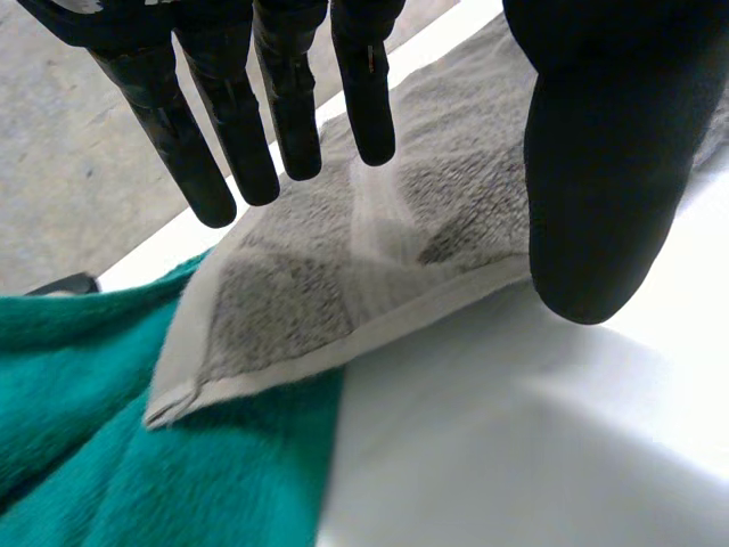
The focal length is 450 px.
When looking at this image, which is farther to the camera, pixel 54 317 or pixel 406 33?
pixel 406 33

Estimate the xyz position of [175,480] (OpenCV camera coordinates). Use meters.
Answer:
(-0.051, 0.055, 0.120)

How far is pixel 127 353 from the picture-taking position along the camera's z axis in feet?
0.713

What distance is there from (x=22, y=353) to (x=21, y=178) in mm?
390

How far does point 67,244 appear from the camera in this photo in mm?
537

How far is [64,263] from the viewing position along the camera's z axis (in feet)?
1.772

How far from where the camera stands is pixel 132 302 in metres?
0.235

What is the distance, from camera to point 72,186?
1.731 feet

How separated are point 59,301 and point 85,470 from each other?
0.350ft

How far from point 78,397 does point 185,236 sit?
341 mm

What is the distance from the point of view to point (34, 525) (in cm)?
14.6

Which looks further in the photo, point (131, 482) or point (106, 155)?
point (106, 155)

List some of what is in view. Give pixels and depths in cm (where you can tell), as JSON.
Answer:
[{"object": "green cloth", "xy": [101, 455], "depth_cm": 15.3}, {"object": "towel", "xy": [318, 295]}]

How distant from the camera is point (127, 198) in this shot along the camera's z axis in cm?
55.9

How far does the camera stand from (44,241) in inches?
20.69

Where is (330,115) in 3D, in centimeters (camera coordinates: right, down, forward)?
(-4.3, -20.2, 55.8)

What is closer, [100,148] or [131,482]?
[131,482]

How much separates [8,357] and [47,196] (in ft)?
1.266
